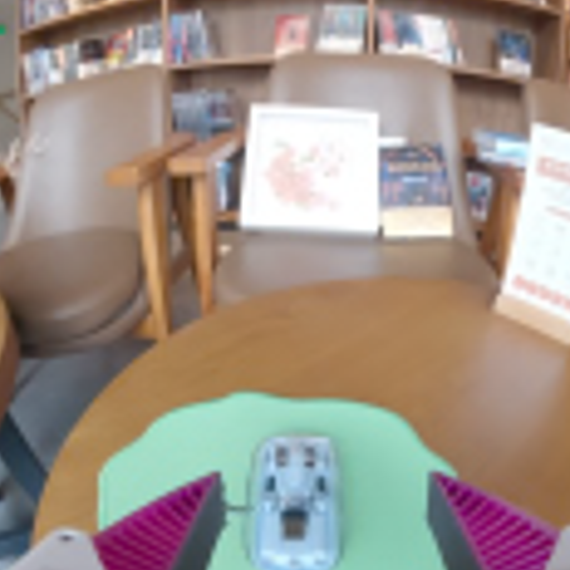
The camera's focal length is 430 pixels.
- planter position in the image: planter not found
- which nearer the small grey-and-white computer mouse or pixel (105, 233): small grey-and-white computer mouse
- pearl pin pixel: can't see any pearl pin
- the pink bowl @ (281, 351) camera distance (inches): no pink bowl visible
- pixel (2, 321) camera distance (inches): 18.4
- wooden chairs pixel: (85, 154)
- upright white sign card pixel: (567, 223)
